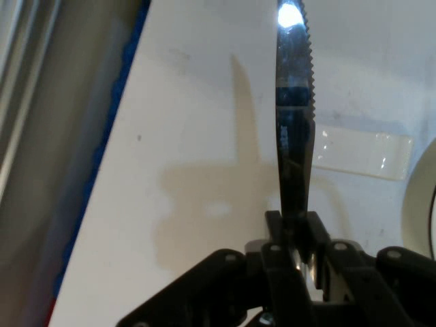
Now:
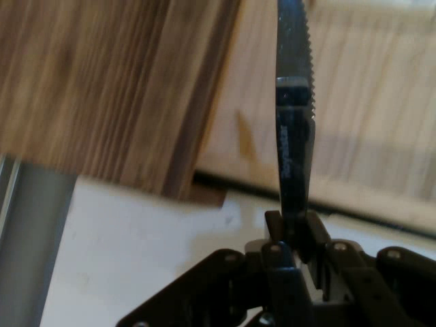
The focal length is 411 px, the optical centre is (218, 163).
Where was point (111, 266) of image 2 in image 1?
[215, 49]
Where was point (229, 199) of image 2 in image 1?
out of view
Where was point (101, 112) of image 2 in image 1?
out of view
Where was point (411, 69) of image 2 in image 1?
out of view
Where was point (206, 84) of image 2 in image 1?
out of view
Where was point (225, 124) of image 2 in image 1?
out of view
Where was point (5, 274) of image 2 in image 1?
[65, 55]
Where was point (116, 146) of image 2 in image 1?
out of view
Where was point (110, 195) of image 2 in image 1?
out of view
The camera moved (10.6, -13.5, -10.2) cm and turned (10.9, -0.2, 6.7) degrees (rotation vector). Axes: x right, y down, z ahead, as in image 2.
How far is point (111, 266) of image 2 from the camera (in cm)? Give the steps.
Same point in image 1: (215, 49)
Lens distortion: small
Without the rotation = (215, 49) rotated by (-10.9, 0.2, -6.7) degrees = (208, 131)
Disparity in y = 131 - 266 = -135 px
Pixels from centre = 131 - 163 = -32 px
Depth = (focal length * move down - pixels from centre * move ahead) / disparity = (411 * (-13.5) - (-32) * (-10.2)) / (-135) = (-5548.5 - 326.4) / (-135) = -5874.9 / (-135) = 43.5 cm
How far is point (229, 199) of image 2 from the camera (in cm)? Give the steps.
Same point in image 1: out of view, so can't triangulate
Depth: about 41.8 cm
